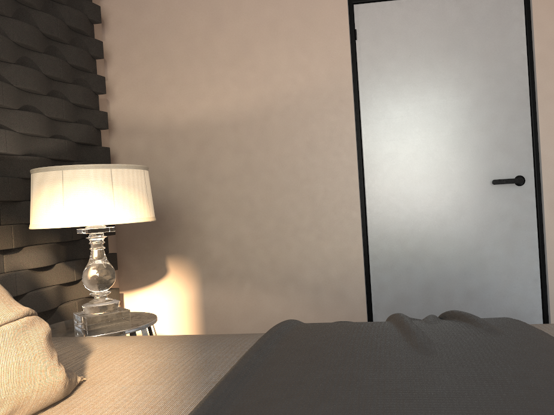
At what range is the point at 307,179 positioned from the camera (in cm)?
301

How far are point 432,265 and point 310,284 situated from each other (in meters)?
0.70

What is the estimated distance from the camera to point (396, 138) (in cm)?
293

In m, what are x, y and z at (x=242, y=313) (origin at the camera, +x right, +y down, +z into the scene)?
(-0.20, 0.62, 3.12)

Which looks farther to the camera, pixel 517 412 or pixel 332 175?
pixel 332 175

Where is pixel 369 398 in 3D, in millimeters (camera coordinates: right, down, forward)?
(128, 267, 725)

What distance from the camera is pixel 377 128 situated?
9.70ft

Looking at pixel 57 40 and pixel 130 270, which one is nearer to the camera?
pixel 57 40

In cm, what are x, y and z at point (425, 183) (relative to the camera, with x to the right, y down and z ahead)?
(84, -14, 290)

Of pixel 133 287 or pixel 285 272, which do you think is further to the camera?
pixel 133 287

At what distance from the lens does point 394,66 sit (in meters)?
2.93

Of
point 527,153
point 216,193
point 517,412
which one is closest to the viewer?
point 517,412

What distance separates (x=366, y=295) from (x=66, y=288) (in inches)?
61.3

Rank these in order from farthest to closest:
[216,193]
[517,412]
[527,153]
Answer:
[216,193] → [527,153] → [517,412]

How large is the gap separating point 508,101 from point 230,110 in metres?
1.58

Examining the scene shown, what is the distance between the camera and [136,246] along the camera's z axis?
3.27 metres

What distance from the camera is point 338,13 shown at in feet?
9.66

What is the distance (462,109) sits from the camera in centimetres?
284

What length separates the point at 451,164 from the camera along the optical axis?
2.86m

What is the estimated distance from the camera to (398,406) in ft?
2.26

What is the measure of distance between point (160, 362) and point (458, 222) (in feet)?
7.19

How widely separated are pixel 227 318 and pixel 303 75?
4.84 ft

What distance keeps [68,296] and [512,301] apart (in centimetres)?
232
